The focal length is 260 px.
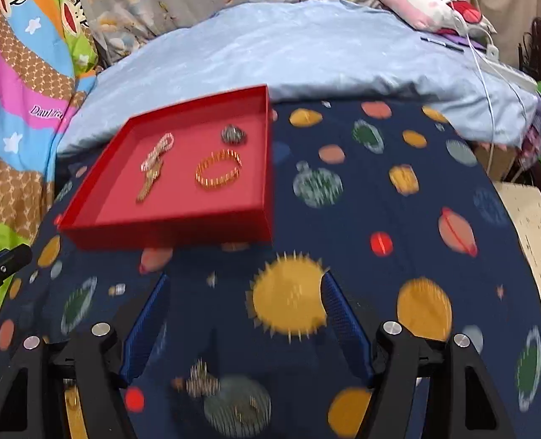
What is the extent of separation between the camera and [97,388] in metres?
0.045

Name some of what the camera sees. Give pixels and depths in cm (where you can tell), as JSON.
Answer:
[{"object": "light blue quilt", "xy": [286, 51], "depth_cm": 48.9}, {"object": "pink plush", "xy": [433, 8]}]

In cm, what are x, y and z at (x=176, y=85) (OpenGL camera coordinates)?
(-18.3, 26.9, -45.0)

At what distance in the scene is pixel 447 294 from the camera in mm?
172

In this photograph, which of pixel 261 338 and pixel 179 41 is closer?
pixel 261 338

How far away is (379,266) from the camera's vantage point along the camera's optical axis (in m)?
0.201

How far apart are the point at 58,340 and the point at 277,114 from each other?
41.9 cm

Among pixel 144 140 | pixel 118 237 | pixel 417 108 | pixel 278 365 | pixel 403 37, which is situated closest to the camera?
pixel 278 365

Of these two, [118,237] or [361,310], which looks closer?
[361,310]

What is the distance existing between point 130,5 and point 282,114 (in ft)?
3.440

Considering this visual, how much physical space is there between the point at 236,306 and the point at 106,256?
169 mm

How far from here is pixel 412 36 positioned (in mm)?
533

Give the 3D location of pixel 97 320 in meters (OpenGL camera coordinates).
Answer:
(-0.168, -0.103, -0.203)

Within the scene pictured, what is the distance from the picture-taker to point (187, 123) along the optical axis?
38.4cm

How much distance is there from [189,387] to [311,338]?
10.0 centimetres

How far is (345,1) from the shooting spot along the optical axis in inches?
30.49

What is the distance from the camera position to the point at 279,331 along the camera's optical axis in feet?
0.598

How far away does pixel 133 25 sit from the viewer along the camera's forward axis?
0.813m
